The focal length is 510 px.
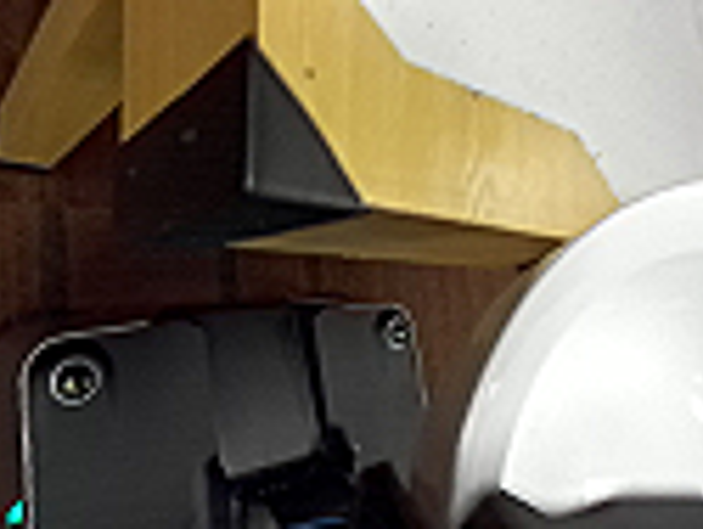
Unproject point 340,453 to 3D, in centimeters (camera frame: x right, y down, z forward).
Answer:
(-1.9, 29.8, 80.7)

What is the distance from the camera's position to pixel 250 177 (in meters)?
0.161

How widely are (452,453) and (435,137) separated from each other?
0.144m

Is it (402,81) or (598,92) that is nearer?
(402,81)

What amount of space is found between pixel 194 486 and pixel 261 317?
26.7 centimetres

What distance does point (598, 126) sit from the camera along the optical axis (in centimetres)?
39.2

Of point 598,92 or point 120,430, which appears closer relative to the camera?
point 598,92

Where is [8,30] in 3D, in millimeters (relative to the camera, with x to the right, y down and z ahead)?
(-562, -383, 807)

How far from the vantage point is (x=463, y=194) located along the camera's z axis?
0.233 metres

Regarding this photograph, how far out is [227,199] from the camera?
0.556ft

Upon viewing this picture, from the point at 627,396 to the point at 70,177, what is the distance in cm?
91.9

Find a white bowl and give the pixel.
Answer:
(643, 379)

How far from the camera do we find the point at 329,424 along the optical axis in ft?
2.673

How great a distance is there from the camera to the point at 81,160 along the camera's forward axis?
0.866 metres

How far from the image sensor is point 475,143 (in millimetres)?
242

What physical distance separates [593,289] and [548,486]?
5.4 cm

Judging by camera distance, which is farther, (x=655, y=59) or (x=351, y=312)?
(x=351, y=312)

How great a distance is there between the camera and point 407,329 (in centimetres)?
94.8
